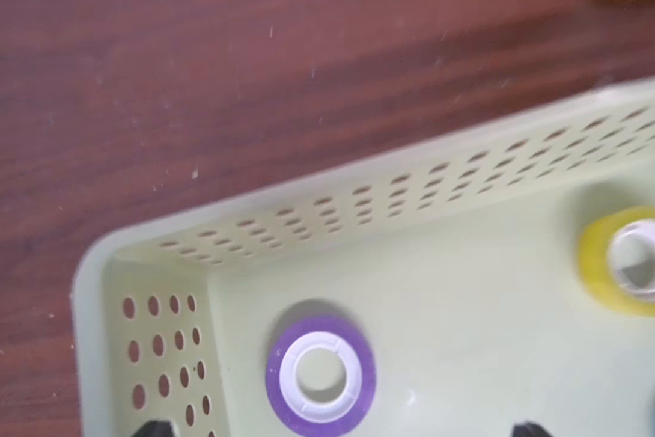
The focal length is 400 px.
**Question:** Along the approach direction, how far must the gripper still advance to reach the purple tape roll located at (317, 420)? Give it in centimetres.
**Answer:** 6.4

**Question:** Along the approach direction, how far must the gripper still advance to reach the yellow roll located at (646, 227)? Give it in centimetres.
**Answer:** 10.8

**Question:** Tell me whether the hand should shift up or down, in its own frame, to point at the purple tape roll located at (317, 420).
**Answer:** down

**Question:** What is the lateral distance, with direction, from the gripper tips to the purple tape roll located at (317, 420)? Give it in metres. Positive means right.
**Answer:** -0.013

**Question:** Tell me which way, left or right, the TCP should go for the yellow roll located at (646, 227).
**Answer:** right

